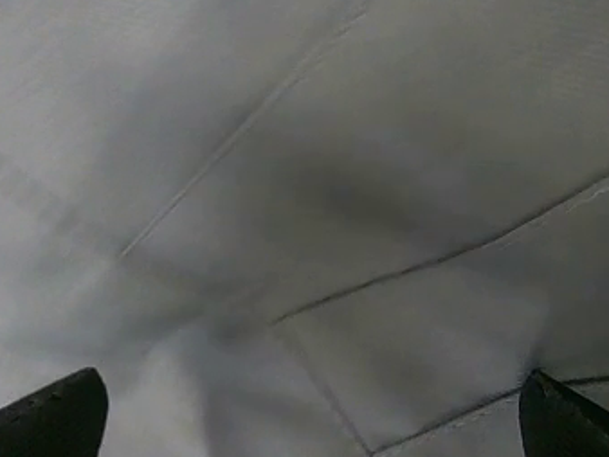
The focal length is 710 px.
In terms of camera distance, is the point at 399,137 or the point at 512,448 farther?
the point at 512,448

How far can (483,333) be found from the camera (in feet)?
0.458

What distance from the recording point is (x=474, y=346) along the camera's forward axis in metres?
0.141

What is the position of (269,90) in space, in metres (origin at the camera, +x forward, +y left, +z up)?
(0.127, 0.006, 0.024)

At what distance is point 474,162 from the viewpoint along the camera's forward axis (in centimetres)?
12.3

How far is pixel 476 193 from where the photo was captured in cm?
12.6

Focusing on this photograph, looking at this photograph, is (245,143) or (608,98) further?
(245,143)

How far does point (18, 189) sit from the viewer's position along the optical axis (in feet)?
0.521

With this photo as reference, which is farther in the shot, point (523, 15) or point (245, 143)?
point (245, 143)

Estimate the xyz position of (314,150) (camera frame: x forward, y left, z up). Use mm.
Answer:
(131, -2, 14)

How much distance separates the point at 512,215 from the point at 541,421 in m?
0.039

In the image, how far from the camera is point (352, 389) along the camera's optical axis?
15.5 centimetres

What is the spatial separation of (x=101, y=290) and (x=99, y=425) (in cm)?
3.1

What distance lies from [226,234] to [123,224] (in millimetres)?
23

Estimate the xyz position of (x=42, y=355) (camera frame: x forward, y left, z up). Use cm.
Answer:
(18.5, 6.8, -3.3)

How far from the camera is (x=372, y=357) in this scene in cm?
15.0

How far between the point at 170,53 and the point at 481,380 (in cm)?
8.8

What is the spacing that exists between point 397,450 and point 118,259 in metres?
0.076

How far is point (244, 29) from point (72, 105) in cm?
4.2

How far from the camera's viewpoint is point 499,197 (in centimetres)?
12.6

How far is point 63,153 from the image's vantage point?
15.0 cm
